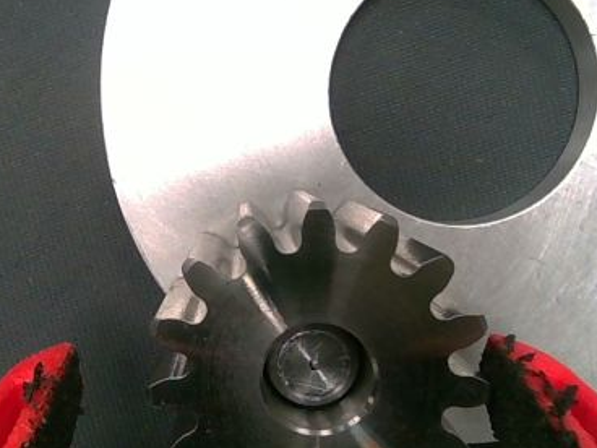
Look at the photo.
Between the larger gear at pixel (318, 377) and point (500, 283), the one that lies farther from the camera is point (500, 283).
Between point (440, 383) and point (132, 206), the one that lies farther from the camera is point (132, 206).
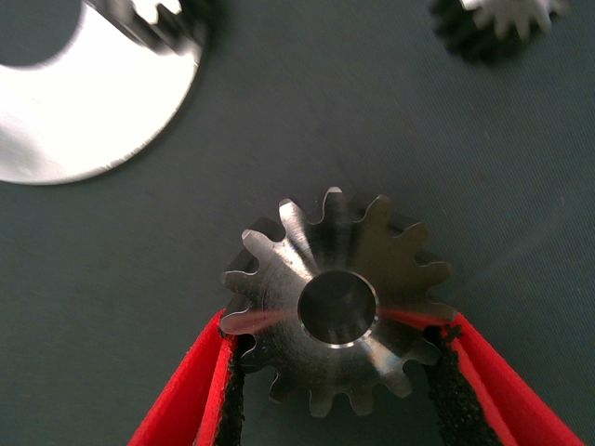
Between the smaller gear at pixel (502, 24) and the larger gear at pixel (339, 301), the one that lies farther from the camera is the smaller gear.
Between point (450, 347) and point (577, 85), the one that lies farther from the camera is point (577, 85).
